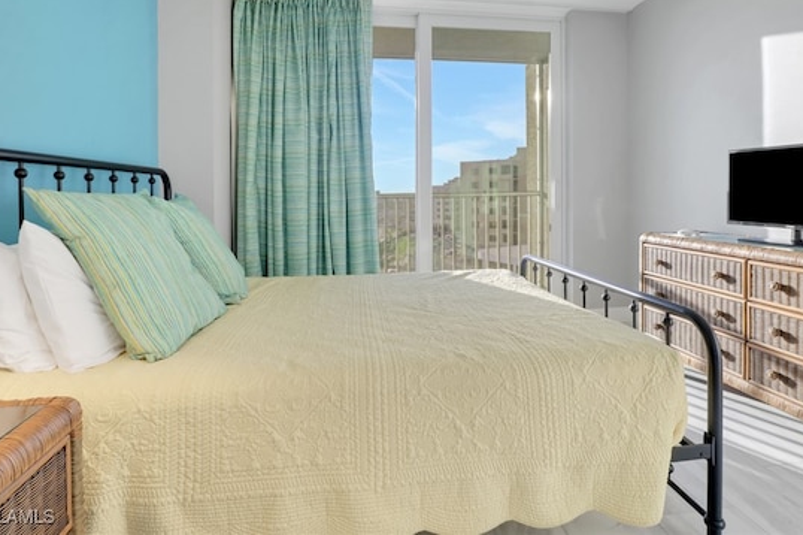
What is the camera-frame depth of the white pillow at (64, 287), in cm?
122.7
